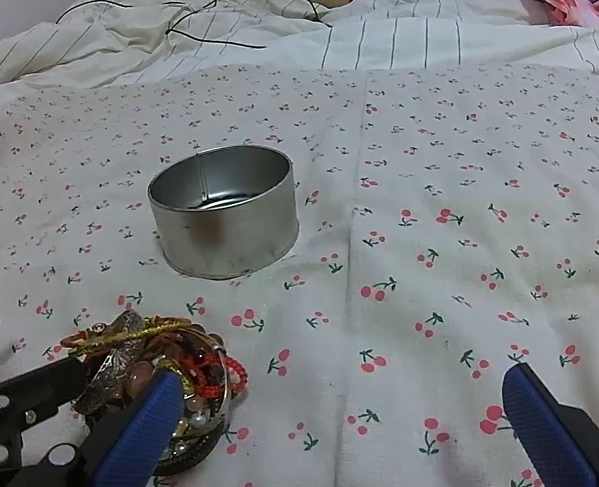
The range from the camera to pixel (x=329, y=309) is 8 inches.
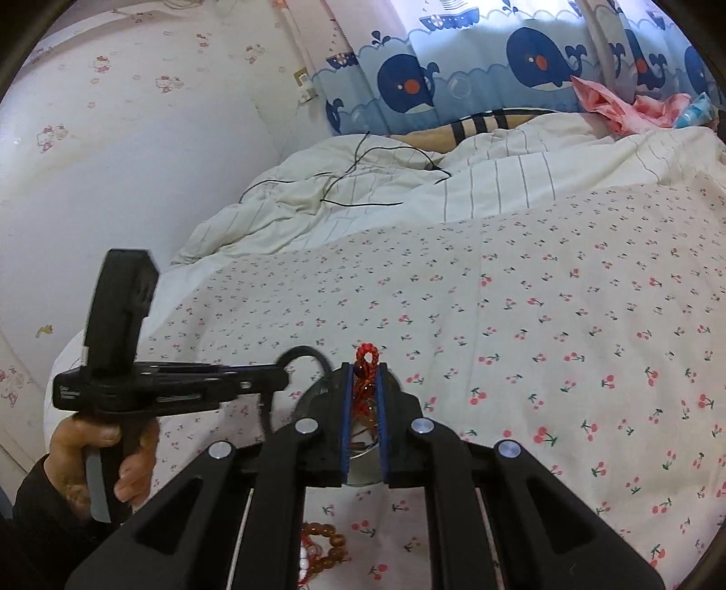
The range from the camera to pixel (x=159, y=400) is 4 inches.
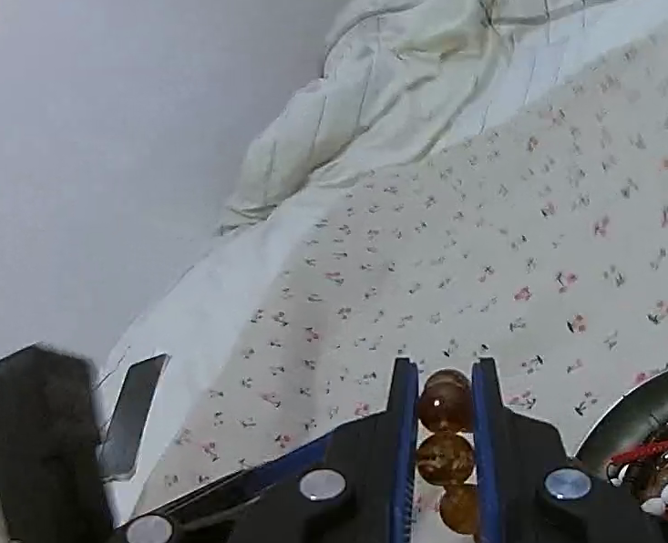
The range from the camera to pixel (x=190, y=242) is 35 inches.
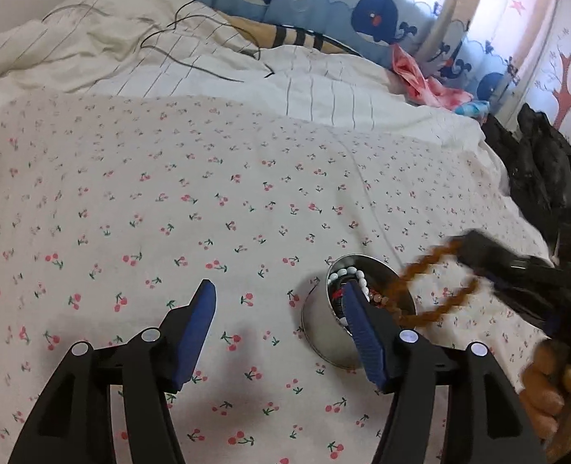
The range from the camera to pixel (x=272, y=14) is 26 inches.
